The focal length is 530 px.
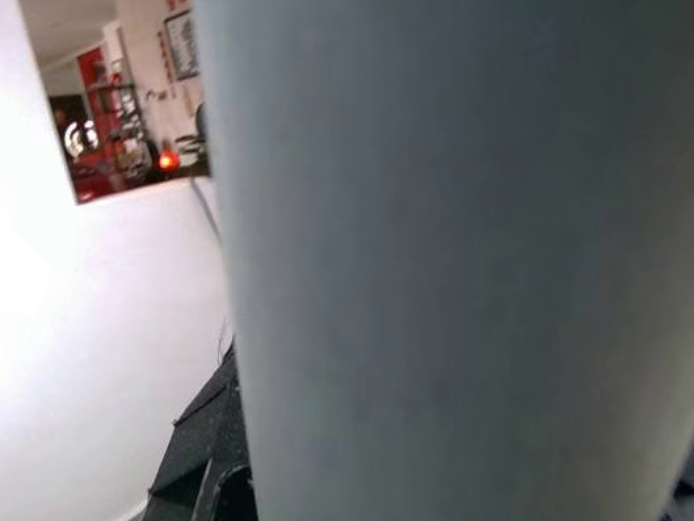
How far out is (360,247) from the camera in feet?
0.164

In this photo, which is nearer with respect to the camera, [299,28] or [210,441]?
[299,28]

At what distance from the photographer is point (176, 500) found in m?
0.065

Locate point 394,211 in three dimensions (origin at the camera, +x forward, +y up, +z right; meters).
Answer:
(0.048, 0.004, 0.004)

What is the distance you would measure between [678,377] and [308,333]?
0.123 feet

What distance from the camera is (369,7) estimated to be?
45 millimetres

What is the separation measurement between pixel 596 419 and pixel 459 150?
0.099 ft

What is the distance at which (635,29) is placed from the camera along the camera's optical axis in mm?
43

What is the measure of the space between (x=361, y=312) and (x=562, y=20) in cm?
3.1

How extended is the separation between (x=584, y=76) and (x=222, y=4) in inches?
1.32

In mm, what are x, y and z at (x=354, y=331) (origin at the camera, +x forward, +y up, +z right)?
(52, -7, 1)

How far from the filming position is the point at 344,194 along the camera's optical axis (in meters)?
0.049

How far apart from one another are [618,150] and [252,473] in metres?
0.053

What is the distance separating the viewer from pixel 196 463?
0.220 feet

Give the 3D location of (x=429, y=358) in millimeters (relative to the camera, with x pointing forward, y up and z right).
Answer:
(52, -10, 8)

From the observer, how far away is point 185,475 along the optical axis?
2.63 inches

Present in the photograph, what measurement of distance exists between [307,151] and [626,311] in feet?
0.109

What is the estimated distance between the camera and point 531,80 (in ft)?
0.143

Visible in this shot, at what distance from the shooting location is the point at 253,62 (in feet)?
0.163

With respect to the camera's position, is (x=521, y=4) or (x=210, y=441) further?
(x=210, y=441)
